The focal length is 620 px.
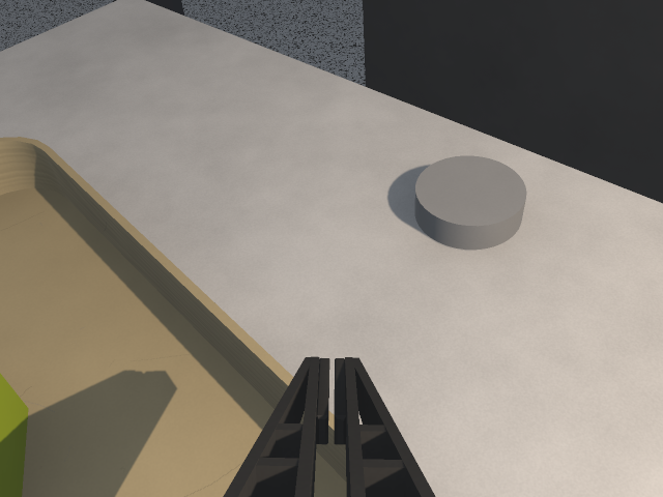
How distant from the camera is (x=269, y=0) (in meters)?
2.63

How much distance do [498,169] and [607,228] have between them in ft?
0.15

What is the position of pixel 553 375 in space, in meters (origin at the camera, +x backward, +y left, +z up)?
(-0.195, -0.069, -0.040)

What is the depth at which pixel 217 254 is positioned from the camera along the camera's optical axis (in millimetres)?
243

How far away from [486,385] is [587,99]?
0.41m

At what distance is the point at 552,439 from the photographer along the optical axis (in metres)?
0.18

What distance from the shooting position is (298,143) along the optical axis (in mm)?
291

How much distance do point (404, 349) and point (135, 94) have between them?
0.21m

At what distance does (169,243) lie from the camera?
24.9cm

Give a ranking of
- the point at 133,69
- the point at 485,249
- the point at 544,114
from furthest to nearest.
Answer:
the point at 544,114 → the point at 133,69 → the point at 485,249

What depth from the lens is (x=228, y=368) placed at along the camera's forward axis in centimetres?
20.1

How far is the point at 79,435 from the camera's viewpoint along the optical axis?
188 mm

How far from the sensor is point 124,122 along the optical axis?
12.39 inches

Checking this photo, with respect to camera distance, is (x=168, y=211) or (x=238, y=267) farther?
(x=168, y=211)

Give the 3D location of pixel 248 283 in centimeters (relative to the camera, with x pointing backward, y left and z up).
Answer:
(-23.1, 3.1, -1.3)

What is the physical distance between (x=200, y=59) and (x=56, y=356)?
0.676 ft

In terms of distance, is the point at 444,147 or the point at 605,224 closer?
the point at 605,224
